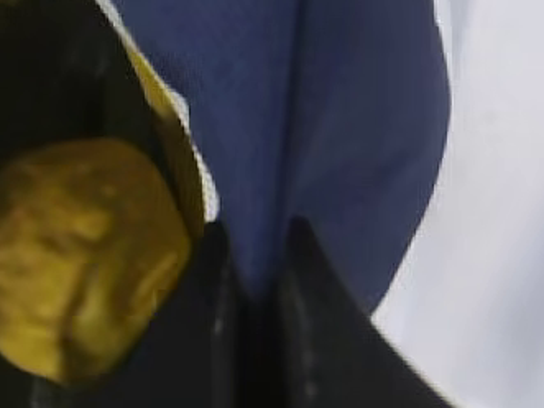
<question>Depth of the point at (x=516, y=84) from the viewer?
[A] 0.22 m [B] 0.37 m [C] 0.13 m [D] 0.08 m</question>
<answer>[B]</answer>
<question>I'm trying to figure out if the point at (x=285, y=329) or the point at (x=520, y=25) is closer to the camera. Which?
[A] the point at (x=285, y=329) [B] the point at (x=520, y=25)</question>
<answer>[A]</answer>
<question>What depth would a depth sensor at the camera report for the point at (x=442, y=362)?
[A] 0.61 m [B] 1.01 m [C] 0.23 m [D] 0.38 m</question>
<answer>[D]</answer>
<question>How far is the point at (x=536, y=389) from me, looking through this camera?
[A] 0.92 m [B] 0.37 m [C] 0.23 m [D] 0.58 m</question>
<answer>[B]</answer>
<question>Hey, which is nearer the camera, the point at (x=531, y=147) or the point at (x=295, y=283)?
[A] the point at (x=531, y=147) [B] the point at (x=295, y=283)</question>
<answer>[B]</answer>
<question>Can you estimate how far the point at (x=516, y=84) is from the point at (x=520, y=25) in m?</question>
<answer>0.03 m</answer>
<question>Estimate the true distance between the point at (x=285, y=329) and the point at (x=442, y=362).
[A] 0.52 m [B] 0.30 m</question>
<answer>[B]</answer>
